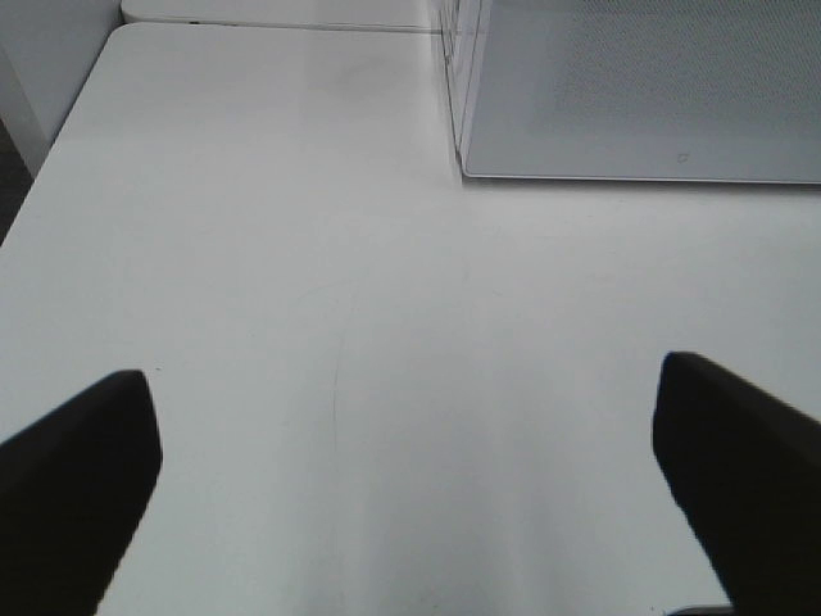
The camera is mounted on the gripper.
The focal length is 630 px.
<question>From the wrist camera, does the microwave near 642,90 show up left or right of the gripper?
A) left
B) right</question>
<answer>B</answer>
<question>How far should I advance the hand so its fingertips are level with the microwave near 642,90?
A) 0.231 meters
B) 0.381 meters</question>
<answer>B</answer>
